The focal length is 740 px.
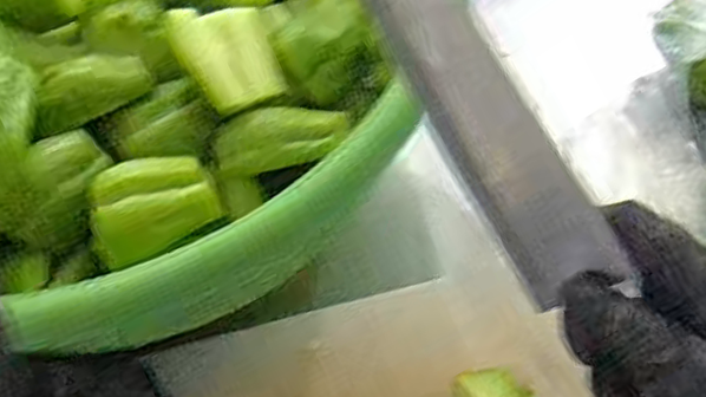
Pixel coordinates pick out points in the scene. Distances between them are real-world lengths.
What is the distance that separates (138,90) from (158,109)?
16 mm

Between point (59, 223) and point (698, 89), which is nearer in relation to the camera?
point (59, 223)

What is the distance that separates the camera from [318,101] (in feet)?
1.464

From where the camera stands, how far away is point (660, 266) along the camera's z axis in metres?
0.270

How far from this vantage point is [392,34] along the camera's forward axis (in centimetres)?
28.4

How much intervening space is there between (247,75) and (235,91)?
0.042ft

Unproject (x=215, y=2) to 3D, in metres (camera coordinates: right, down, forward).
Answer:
(-0.086, -0.122, 0.461)

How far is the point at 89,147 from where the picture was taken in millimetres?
413

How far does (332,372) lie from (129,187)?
0.227m

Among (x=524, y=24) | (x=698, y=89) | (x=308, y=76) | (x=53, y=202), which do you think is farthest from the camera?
(x=524, y=24)

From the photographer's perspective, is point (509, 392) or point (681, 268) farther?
point (509, 392)

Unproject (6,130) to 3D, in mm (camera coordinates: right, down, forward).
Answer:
(-163, -32, 348)

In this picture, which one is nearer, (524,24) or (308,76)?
(308,76)

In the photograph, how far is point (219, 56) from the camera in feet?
1.383

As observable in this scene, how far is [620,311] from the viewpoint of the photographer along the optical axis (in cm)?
26.8

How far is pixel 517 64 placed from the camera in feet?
2.720

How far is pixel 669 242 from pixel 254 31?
26.9 centimetres

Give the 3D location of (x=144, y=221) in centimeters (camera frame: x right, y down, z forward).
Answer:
(-11.0, 1.2, 39.0)

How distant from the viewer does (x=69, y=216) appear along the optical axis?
40.8cm

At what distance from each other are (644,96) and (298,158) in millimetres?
294

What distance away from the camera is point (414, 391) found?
523 millimetres

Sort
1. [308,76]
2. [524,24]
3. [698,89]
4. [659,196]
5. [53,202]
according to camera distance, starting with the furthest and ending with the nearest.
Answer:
[524,24], [698,89], [659,196], [308,76], [53,202]

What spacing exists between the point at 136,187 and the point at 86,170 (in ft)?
0.140
